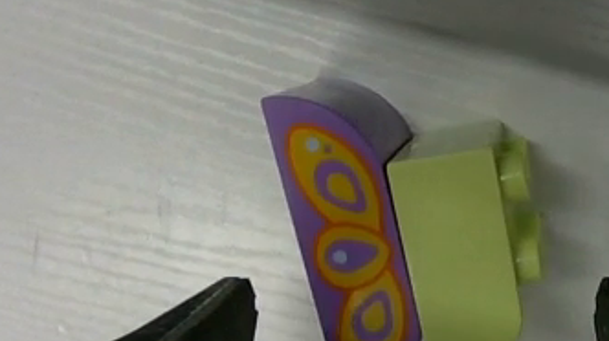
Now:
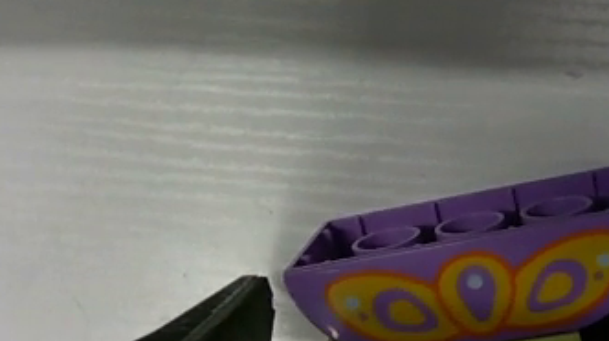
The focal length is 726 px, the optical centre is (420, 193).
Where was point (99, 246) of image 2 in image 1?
out of view
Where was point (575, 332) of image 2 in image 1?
moved
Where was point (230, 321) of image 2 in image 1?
on the gripper
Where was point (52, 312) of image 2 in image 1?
out of view
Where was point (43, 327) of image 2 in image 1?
out of view
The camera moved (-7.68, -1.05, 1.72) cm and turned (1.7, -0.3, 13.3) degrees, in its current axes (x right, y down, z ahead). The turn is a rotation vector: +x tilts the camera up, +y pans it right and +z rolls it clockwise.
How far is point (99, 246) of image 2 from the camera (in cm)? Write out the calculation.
Match in image 1: out of view, so can't triangulate
Estimated depth ≈ 16.0 cm
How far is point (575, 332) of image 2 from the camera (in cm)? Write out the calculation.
Match in image 1: it moved, so can't triangulate
Estimated depth ≈ 11.6 cm
